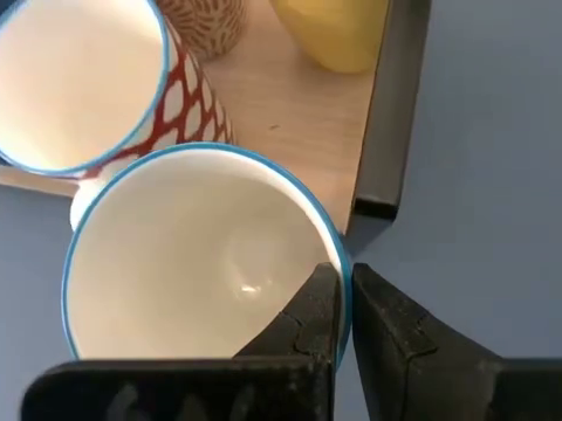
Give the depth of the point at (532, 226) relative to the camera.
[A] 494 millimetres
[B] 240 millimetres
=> B
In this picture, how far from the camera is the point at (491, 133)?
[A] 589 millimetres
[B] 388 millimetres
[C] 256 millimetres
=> C
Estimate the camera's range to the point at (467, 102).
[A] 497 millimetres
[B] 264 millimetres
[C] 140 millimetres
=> B
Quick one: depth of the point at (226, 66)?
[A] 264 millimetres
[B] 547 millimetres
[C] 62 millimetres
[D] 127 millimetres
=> A
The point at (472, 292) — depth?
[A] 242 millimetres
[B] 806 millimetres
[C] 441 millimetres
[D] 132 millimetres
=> A
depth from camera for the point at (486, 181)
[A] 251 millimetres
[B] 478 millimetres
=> A
